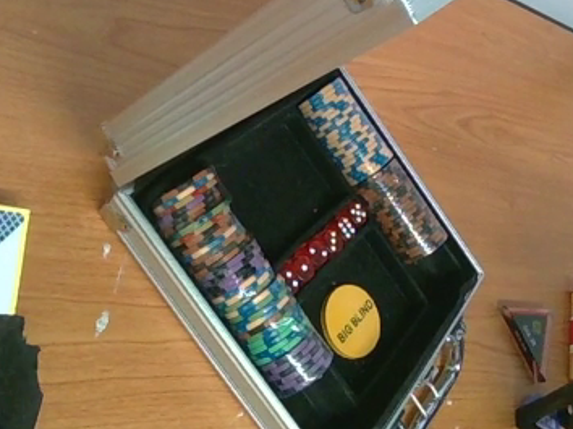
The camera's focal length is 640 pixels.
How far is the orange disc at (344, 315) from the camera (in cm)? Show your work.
Physical size ~ 4.7 cm
Endpoints: (326, 297), (375, 345)
Size in pixels = sqrt((375 - 326)**2 + (345 - 297)**2) = 69 px
Depth = focal length * physical size / size in pixels = 640 * 4.7 / 69 = 43.6 cm
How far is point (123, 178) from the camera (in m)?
0.320
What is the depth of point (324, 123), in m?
0.441
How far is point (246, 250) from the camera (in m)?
0.348
